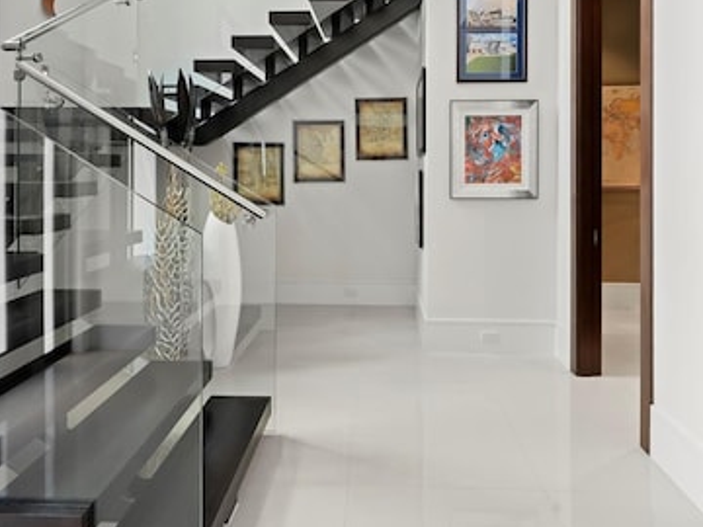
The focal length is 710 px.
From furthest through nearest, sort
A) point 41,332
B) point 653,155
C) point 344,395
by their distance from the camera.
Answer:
point 344,395 → point 653,155 → point 41,332

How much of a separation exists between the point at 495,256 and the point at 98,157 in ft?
9.60

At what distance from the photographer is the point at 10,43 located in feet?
14.2

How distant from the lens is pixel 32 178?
338 centimetres

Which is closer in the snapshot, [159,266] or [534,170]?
[159,266]

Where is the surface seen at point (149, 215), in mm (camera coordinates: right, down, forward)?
(-665, -161, 2352)

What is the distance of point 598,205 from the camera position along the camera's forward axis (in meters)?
4.77

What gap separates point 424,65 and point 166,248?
3.73 meters

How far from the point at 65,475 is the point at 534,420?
8.56 feet

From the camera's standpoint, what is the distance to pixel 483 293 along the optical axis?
215 inches

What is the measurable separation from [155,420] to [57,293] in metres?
0.75

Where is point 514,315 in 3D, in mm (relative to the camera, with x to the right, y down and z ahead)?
(1242, 384, 5454)

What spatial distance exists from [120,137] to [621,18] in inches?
209

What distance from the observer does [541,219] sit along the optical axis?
5.38m

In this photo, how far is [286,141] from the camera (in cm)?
747

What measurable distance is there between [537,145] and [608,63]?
2.66 metres

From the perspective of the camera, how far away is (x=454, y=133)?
5367mm

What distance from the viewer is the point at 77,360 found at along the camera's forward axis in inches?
93.6

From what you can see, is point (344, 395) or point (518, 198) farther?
point (518, 198)

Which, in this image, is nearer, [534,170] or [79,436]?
[79,436]

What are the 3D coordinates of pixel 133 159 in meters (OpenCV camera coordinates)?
(-1.26, -0.61, 4.11)

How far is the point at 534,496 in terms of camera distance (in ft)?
9.82

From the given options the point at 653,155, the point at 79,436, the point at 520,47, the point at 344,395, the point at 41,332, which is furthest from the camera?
the point at 520,47
